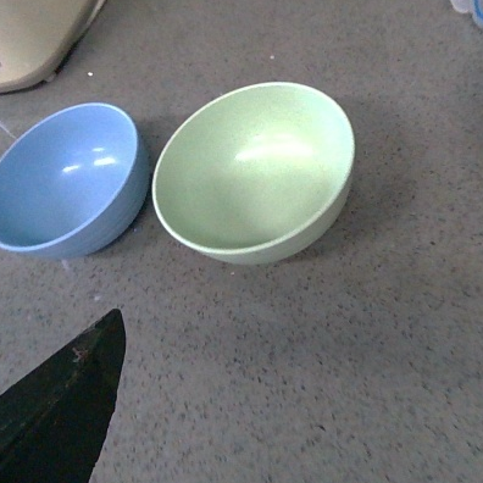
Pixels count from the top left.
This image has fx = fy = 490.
To get the blue bowl at (65, 179) centred in the shot as soon as possible, should the camera turn left or right?
Answer: left
Would tapping the blue bowl at (65, 179) from the left move it closer to the middle of the image?
Answer: yes
